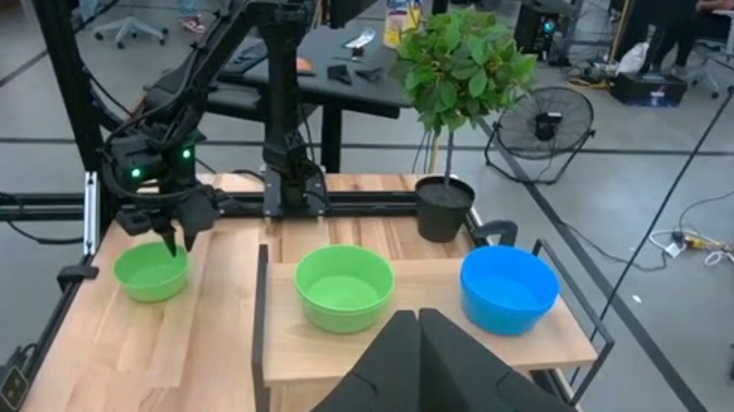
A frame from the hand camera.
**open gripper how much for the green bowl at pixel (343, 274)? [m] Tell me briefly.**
Best guess: 0.114 m.

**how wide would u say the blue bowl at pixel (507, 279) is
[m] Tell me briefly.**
Around 0.115 m across.

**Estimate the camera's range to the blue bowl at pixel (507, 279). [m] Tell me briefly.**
Close to 0.631 m.

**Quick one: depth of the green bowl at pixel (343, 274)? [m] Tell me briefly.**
Looks like 0.632 m.

